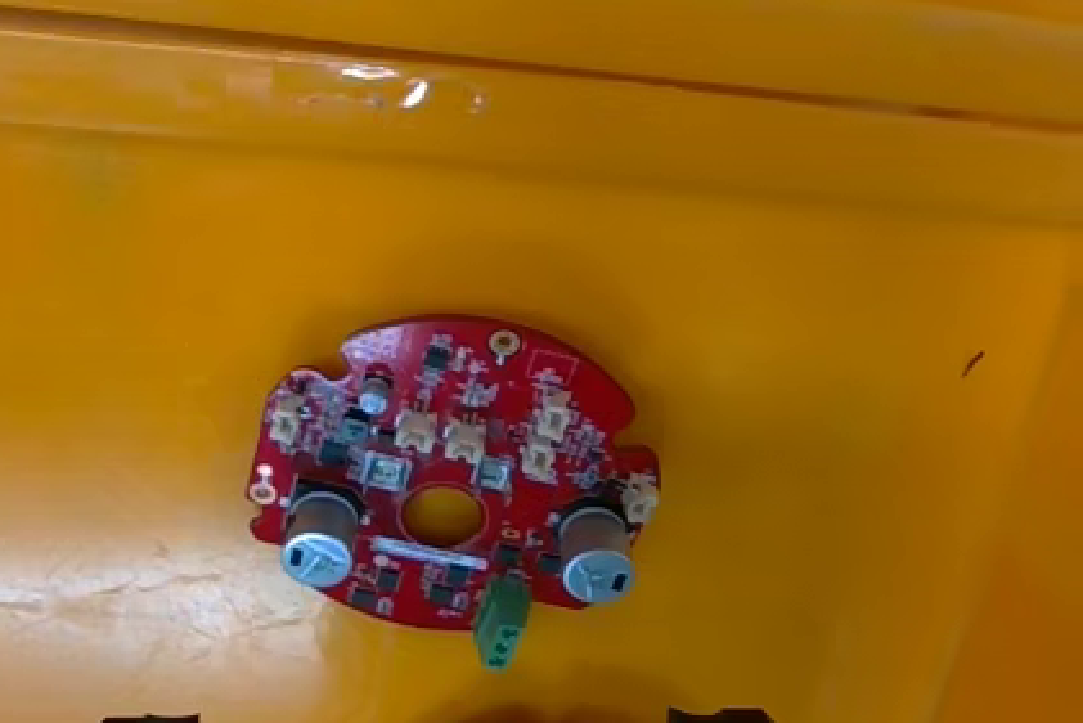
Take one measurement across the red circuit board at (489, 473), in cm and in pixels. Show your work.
True span ≈ 9.2 cm
Edges: (253, 473), (657, 473)
Apparent span = 657 - 253 = 404 px
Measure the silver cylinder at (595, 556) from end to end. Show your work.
True span ≈ 2.1 cm
Edges: (591, 508), (599, 602)
Apparent span = sqrt((599 - 591)^2 + (602 - 508)^2) = 94 px
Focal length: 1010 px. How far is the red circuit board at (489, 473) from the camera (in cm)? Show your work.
Depth = focal length * true span / apparent span = 1010 * 9.2 / 404 = 23.0 cm
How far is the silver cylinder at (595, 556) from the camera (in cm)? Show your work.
Depth = focal length * true span / apparent span = 1010 * 2.1 / 94 = 22.6 cm
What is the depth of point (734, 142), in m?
0.152
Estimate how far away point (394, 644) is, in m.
0.259
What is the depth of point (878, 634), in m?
0.261
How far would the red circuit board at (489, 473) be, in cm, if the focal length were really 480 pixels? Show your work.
Depth = focal length * true span / apparent span = 480 * 9.2 / 404 = 10.9 cm
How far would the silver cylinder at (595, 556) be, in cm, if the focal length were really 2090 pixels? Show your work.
Depth = focal length * true span / apparent span = 2090 * 2.1 / 94 = 46.7 cm
